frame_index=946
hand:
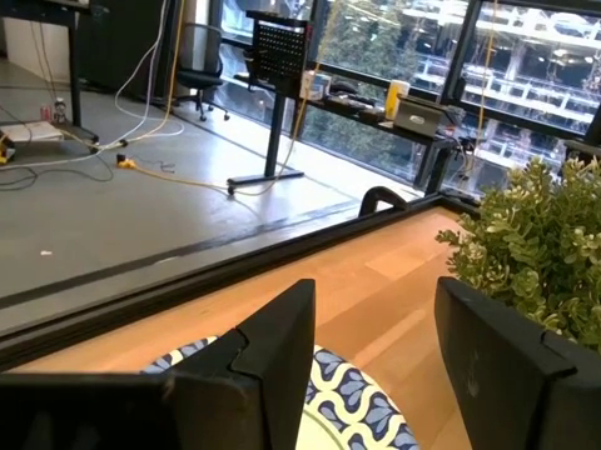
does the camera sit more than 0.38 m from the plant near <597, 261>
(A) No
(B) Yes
A

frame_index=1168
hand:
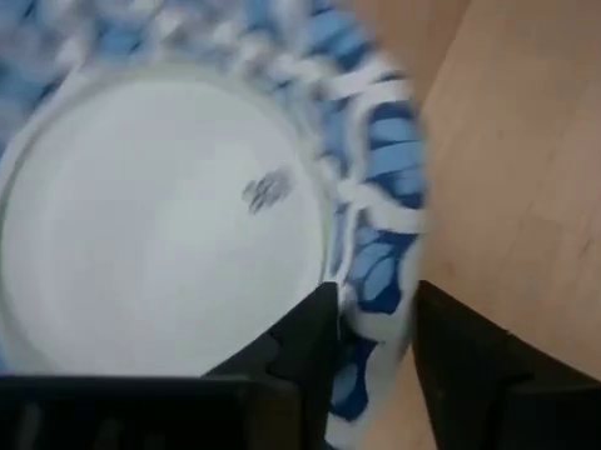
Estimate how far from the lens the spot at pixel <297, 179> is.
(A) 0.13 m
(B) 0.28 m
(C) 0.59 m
A

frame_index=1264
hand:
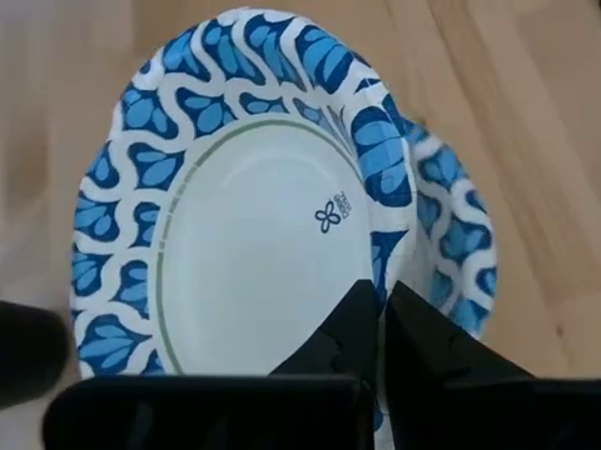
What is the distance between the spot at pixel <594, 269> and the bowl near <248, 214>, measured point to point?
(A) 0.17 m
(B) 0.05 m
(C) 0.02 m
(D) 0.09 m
A

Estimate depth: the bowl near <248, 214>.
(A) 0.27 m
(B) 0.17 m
B

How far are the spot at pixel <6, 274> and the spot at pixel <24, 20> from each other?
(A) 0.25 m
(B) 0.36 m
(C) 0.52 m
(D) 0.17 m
A

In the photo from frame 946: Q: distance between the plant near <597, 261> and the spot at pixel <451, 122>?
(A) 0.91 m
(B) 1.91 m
B

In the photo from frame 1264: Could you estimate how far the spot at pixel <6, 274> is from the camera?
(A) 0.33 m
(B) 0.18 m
A

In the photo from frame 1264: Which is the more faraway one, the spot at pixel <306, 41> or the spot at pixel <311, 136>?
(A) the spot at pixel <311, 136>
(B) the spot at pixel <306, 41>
A

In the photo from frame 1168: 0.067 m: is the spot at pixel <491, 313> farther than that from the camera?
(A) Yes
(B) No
A

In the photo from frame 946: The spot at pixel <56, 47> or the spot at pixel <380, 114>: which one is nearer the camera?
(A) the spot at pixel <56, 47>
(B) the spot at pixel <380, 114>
B

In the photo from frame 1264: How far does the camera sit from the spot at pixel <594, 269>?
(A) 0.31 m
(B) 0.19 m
B

